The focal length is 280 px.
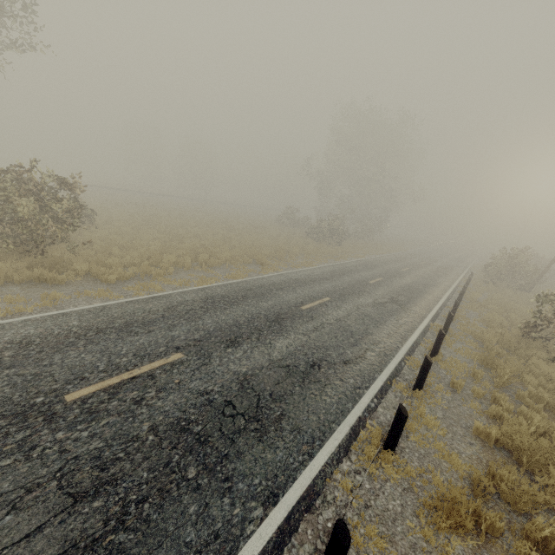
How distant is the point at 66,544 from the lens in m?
2.97

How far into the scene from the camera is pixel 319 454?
4688 millimetres

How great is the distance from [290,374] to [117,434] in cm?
357

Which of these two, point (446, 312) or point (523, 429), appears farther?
point (446, 312)

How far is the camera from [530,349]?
1034cm

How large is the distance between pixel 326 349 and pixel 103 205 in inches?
1023

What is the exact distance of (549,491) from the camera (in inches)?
185

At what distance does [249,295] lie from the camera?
10.9 m

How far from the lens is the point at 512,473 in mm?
5215

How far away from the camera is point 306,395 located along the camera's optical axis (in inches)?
235

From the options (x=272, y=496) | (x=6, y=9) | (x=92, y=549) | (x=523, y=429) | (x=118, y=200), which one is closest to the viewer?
(x=92, y=549)

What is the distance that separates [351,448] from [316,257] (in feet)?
58.1

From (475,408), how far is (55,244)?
1639 centimetres

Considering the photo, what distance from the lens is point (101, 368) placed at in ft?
18.1

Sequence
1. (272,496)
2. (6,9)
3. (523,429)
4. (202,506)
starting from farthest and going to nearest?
(6,9), (523,429), (272,496), (202,506)

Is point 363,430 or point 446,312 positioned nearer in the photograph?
point 363,430

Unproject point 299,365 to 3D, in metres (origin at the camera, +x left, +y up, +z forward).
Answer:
(-0.55, -2.20, 6.93)

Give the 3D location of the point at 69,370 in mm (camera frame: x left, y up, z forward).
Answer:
(3961, -1778, 5293)

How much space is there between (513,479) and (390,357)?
12.4 ft

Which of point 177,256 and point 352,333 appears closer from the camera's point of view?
point 352,333

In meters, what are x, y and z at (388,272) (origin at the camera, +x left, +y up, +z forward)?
(-8.11, 0.35, 20.20)
